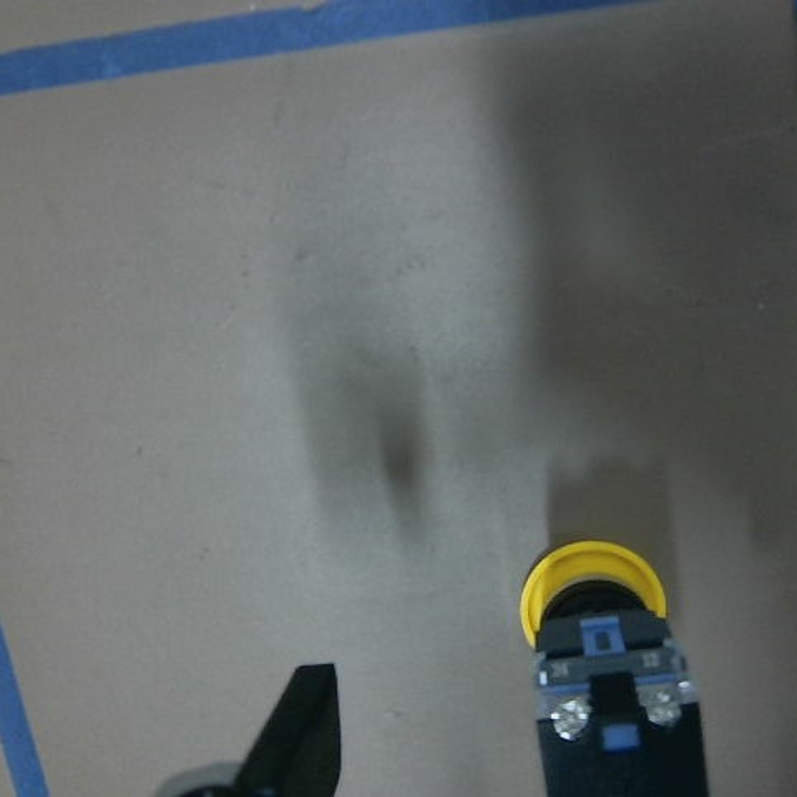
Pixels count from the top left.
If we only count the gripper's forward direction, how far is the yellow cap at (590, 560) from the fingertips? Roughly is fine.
0.05 m.
